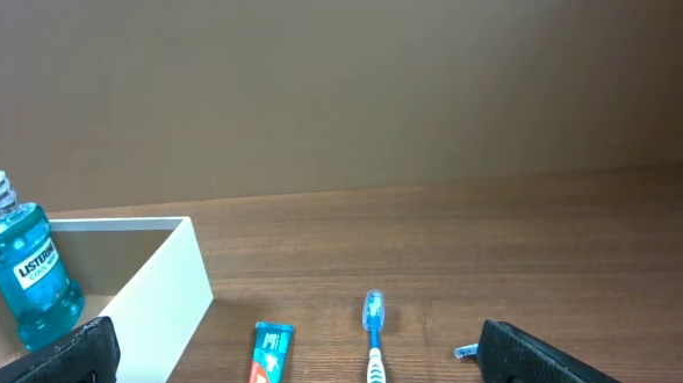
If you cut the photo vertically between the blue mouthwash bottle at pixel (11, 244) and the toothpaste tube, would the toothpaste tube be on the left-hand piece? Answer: No
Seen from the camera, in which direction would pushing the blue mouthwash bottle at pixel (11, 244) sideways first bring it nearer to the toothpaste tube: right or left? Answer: Right
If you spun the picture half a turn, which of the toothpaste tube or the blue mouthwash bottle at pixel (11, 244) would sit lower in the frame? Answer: The blue mouthwash bottle
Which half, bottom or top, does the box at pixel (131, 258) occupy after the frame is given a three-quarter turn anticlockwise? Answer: Top
